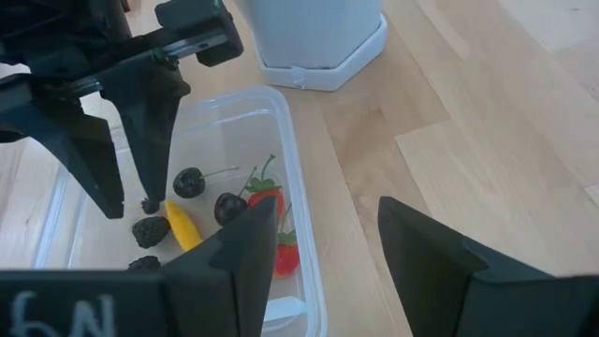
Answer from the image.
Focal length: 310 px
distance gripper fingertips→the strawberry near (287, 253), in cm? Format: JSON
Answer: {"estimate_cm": 9.7}
